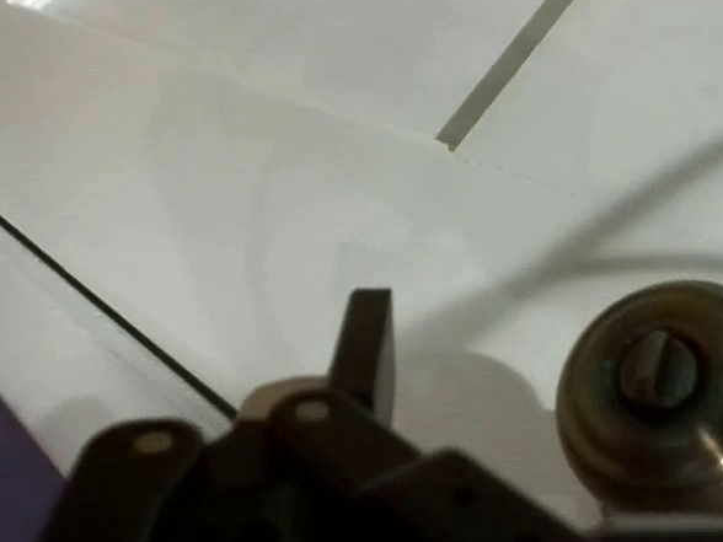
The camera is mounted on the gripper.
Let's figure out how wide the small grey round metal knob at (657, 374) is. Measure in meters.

0.017m

